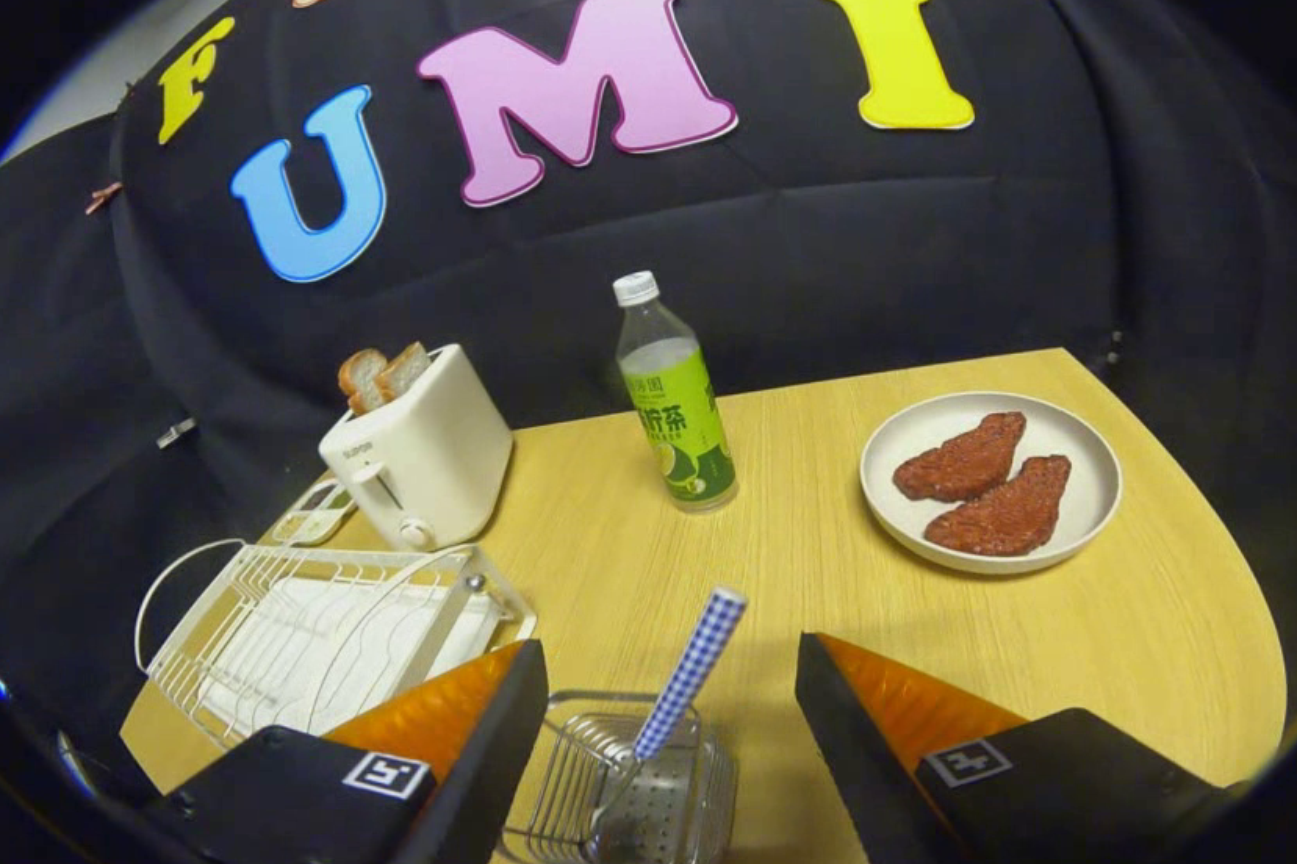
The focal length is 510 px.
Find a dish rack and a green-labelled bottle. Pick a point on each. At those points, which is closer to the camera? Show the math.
Dish rack: pixel (316, 630), depth ≈ 37.4 cm
Green-labelled bottle: pixel (664, 368), depth ≈ 32.8 cm
Comparison: 32.8 < 37.4
Answer: green-labelled bottle
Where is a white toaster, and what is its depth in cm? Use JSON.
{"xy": [413, 454], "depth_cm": 38.3}
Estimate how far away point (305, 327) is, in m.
0.625
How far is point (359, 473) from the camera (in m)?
0.372
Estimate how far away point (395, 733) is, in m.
0.081
